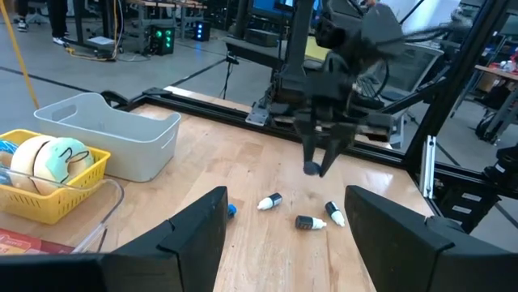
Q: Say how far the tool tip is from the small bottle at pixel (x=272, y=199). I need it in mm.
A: 342 mm.
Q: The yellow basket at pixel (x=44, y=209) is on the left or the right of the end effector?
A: Left.
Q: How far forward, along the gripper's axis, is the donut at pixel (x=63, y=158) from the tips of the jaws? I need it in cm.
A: 20.7 cm.
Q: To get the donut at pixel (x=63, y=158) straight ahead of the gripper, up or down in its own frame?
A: Down.
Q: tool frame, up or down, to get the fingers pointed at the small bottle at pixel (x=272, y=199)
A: Down.
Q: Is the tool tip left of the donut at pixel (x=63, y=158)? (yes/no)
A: No.
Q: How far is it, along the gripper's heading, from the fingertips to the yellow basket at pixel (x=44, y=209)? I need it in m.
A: 0.171 m.
